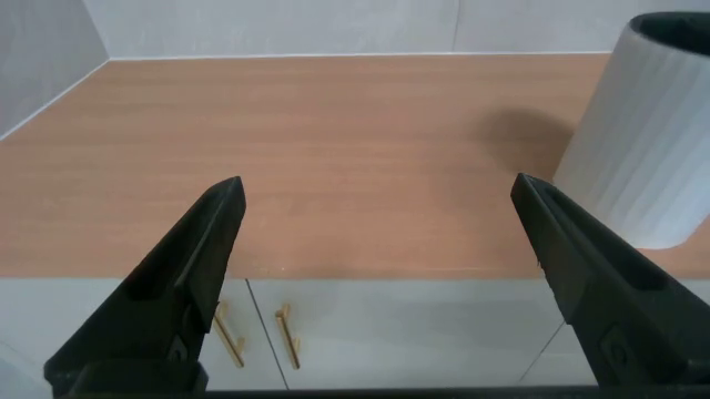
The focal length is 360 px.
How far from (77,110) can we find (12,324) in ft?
1.266

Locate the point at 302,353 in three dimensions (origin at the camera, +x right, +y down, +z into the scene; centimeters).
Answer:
(-8.3, 23.2, 54.3)

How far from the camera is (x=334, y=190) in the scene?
0.474 m

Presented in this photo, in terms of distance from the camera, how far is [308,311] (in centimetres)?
43.9

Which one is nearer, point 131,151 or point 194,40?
point 131,151

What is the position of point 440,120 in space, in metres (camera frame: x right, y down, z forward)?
(0.142, -0.137, 0.601)

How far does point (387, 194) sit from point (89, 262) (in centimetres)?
35.7

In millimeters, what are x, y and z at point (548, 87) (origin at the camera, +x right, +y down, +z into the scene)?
(376, -224, 693)

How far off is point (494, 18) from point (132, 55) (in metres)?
0.819

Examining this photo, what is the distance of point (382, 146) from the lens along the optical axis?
0.545m

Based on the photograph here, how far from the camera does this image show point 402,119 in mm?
605

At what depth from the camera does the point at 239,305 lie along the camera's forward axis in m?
0.421

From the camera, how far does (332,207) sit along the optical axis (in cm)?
44.9

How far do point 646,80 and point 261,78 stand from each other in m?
0.633

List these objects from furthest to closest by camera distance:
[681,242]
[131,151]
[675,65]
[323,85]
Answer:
[323,85] → [131,151] → [681,242] → [675,65]

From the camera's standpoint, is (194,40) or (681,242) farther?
(194,40)

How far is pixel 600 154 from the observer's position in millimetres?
372

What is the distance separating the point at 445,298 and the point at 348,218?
149 mm

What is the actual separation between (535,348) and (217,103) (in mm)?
684

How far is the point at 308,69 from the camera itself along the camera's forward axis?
29.78 inches

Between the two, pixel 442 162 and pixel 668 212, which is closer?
pixel 668 212

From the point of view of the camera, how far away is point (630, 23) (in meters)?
0.340

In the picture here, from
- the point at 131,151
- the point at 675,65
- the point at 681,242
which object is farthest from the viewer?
the point at 131,151
